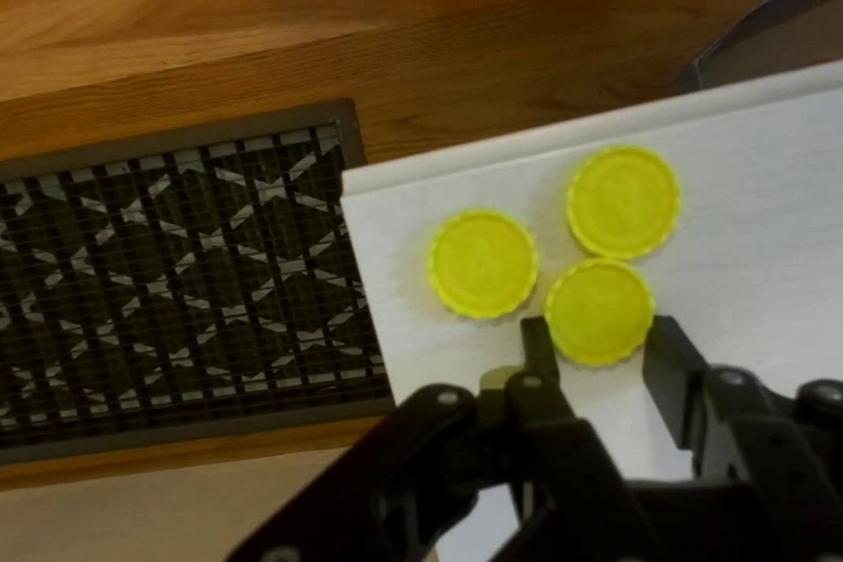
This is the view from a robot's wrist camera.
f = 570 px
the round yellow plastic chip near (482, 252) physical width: 3.2 centimetres.
